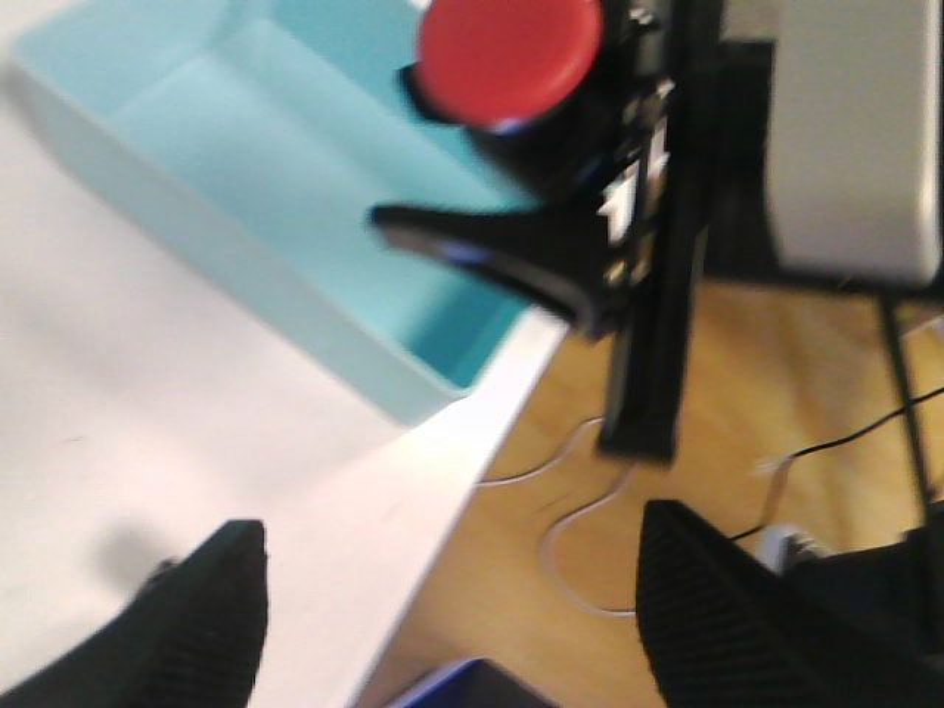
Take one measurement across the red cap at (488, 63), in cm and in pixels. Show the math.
Real size ≈ 4.2 cm
Opposite edges: (418, 63), (592, 63)
Size in pixels = 592 - 418 = 174 px
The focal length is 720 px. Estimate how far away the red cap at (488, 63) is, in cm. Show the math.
Depth = focal length · real size / size in pixels = 720 · 4.2 / 174 = 17.4 cm
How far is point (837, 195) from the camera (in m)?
0.14
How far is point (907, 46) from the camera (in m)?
0.12
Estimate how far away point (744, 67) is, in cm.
18.9
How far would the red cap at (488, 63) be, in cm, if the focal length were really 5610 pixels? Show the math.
Depth = focal length · real size / size in pixels = 5610 · 4.2 / 174 = 135.4 cm
